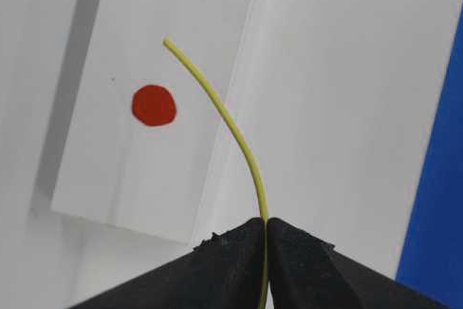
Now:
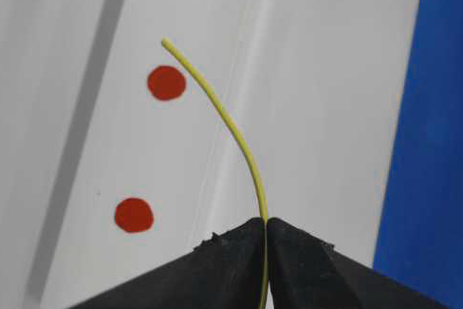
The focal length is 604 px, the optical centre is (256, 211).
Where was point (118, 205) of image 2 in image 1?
[135, 94]
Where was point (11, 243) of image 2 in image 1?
[17, 133]
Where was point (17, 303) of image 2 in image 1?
[26, 200]
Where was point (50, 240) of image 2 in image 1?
[60, 130]
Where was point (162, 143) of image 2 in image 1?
[186, 20]
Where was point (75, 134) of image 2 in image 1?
[84, 7]
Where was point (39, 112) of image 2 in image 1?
out of view
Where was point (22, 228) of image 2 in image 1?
[28, 116]
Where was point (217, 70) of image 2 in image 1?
out of view
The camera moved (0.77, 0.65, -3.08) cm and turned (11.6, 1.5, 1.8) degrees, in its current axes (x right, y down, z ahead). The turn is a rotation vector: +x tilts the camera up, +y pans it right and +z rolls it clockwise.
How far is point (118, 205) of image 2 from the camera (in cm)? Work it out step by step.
In image 1: (135, 94)
Lens distortion: small
With the camera's turn undone = (135, 94) rotated by (-11.6, -1.5, -1.8) degrees = (119, 221)
Disparity in y = 221 − 205 = 16 px
Pixels from centre = 221 − 211 = 10 px
Depth = (focal length × move down − pixels from centre × move ahead) ÷ disparity = (604 × 0.65 − 10 × (-3.08)) ÷ 16 = (392.6 − (-30.8)) ÷ 16 = 423.4 ÷ 16 = 26.5 cm
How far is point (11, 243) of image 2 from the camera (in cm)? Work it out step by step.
In image 1: (17, 133)
Lens distortion: small
With the camera's turn undone = (17, 133) rotated by (-11.6, -1.5, -1.8) degrees = (-1, 263)
Disparity in y = 263 − 243 = 20 px
Pixels from centre = 263 − 211 = 52 px
Depth = (focal length × move down − pixels from centre × move ahead) ÷ disparity = (604 × 0.65 − 52 × (-3.08)) ÷ 20 = (392.6 − (-160.16)) ÷ 20 = 552.76 ÷ 20 = 27.6 cm
